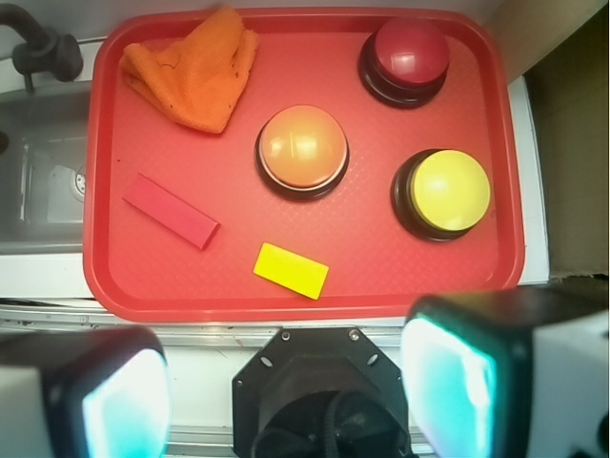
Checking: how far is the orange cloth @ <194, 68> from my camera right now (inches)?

12.4 inches

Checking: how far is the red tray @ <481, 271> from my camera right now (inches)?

12.7 inches

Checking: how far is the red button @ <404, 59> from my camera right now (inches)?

12.3 inches

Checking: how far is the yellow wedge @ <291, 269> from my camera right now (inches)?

12.2 inches

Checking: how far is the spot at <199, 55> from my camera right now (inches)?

12.5 inches

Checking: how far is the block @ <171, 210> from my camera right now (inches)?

12.4 inches

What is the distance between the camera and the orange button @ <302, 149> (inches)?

11.9 inches

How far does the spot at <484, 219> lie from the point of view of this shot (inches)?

12.9 inches

